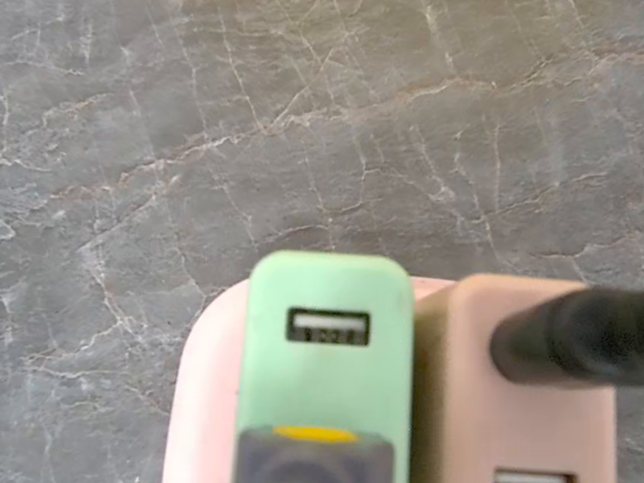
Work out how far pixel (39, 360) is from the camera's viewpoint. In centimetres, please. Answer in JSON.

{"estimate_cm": 13.5}

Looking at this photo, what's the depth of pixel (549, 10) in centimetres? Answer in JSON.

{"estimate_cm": 15.9}

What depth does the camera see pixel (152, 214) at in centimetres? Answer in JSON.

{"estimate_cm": 14.4}

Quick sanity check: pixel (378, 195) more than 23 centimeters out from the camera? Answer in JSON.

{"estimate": false}

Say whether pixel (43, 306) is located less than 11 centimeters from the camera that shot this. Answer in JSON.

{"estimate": false}

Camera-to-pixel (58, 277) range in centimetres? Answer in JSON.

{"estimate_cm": 14.0}

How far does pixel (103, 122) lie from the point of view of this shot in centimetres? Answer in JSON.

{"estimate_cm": 14.9}

